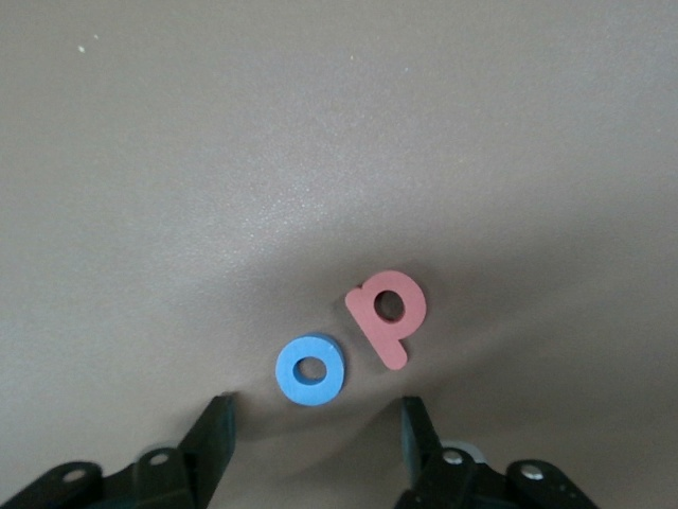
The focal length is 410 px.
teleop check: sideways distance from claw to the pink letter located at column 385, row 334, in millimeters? From here, 26 millimeters right.
